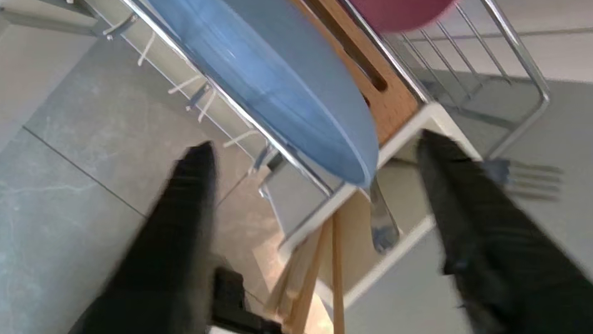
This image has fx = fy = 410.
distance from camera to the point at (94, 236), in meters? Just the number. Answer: 0.808
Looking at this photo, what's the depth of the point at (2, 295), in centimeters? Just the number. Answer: 80.7
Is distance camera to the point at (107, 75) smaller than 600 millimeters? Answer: no
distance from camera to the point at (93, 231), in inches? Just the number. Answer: 31.7
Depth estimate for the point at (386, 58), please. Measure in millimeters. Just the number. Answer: 273
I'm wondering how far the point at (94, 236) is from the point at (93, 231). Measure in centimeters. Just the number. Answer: 1.0
